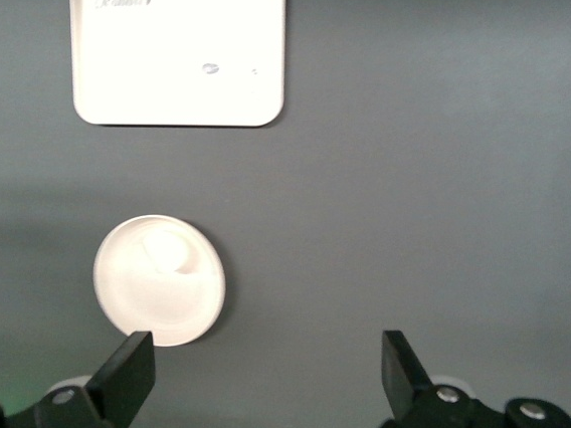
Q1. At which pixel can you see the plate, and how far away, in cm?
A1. (191,311), 58.6 cm

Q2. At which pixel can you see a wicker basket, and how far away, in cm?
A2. no wicker basket in this image

